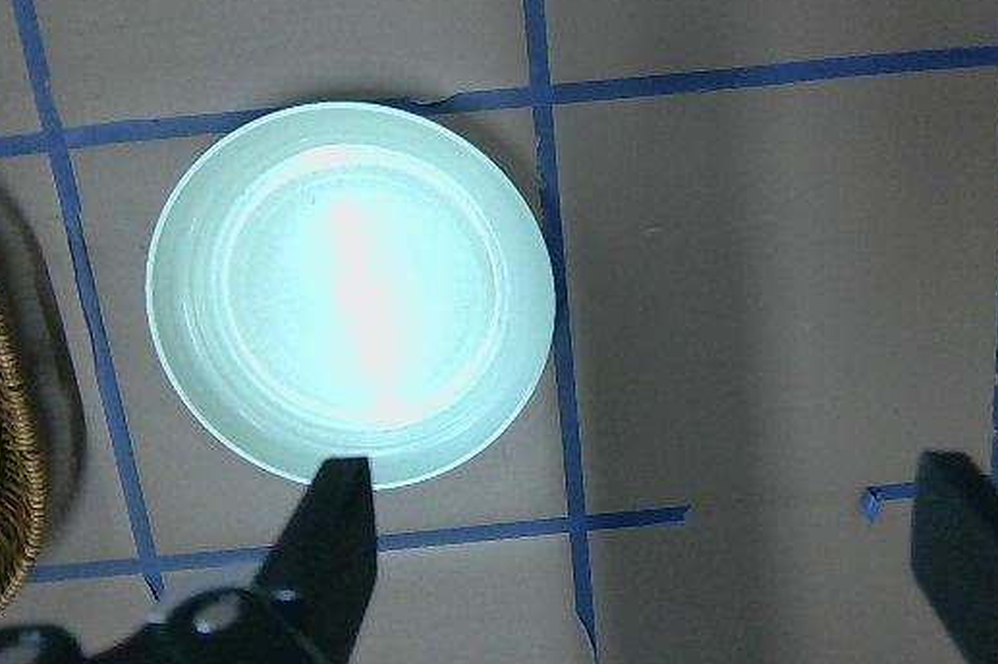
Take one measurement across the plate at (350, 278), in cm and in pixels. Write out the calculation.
Real span ≈ 19.7 cm
Edge pixels: (148, 279), (552, 309)
Span in the image = √((552 - 148)² + (309 - 279)²) = 405 px
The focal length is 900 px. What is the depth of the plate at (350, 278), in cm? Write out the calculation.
Depth = focal length · real span / span in the image = 900 · 19.7 / 405 = 43.8 cm
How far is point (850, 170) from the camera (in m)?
0.461
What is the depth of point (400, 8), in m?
0.431
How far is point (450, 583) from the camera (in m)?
0.512
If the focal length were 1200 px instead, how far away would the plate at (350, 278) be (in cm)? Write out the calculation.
Depth = focal length · real span / span in the image = 1200 · 19.7 / 405 = 58.4 cm
